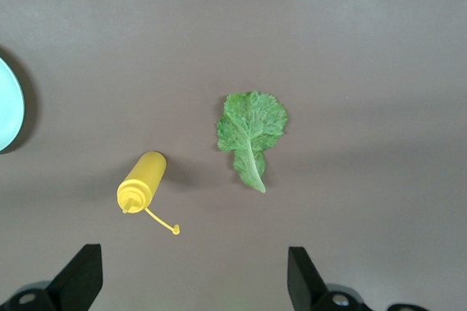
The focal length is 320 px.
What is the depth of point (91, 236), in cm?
60.5
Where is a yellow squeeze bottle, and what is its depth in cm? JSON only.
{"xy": [135, 194], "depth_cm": 41.7}
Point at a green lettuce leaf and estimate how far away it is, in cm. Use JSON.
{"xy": [254, 120], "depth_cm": 52.5}
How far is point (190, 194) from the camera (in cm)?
58.2
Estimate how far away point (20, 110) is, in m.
0.516
